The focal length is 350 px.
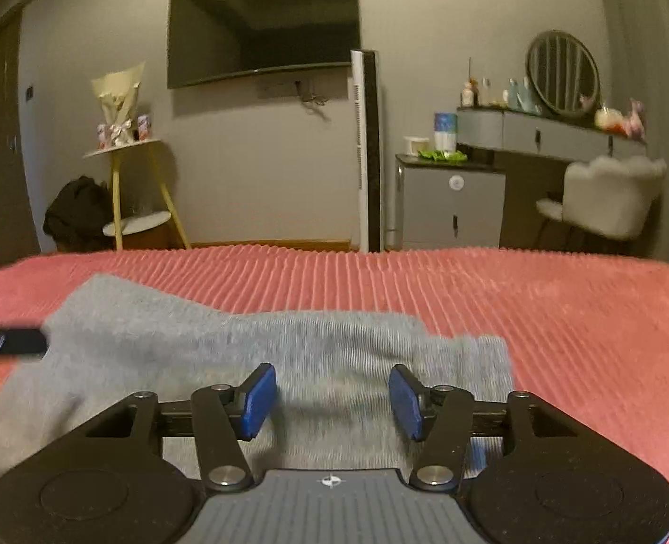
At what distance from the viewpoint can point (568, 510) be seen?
4.1 centimetres

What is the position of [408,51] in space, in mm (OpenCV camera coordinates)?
(345, -1034, 1399)

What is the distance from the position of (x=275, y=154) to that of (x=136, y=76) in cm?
88.3

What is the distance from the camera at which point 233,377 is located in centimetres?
19.8

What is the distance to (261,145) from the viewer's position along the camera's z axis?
1731 millimetres

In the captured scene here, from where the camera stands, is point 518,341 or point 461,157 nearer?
point 518,341

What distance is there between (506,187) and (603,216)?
41.4 centimetres

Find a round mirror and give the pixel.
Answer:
(563, 72)

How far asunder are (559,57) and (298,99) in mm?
1363

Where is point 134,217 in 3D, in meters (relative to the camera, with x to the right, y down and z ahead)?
(-1.077, -0.304, 1.677)

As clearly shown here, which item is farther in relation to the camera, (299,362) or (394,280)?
(394,280)

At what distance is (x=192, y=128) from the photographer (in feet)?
5.580

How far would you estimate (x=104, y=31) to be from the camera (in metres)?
1.436

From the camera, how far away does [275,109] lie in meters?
1.653

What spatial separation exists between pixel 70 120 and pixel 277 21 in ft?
4.851

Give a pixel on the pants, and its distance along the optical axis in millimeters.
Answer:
(184, 341), 214 millimeters

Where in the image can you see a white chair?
(611, 195)

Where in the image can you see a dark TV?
(265, 25)

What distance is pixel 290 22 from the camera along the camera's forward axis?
1387 mm

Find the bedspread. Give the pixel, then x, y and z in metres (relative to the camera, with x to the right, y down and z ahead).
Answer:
(563,323), at (0.243, 0.052, 0.316)

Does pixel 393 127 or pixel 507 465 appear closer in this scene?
pixel 507 465

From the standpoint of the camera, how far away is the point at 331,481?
0.185 ft
